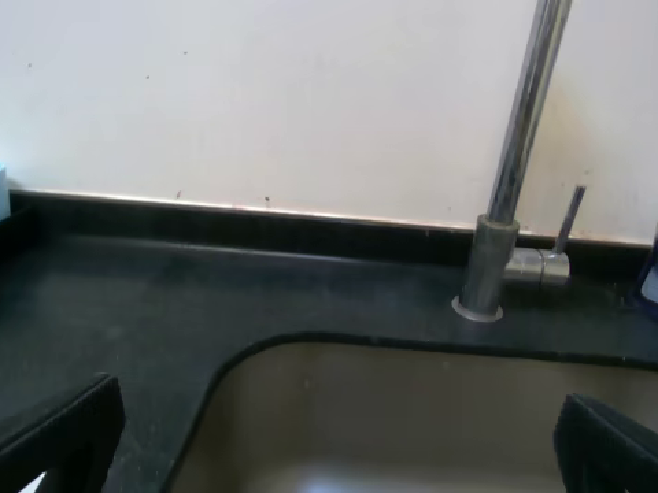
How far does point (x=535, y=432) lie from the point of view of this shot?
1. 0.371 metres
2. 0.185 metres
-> 1
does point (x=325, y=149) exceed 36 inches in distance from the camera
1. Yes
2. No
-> 2
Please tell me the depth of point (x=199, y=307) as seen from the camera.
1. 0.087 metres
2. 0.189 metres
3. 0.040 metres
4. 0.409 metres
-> 4
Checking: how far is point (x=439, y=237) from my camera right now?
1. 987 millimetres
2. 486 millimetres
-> 2
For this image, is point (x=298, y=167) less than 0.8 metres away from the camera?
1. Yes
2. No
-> 1
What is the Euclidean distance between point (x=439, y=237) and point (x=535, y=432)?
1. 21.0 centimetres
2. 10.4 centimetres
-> 1
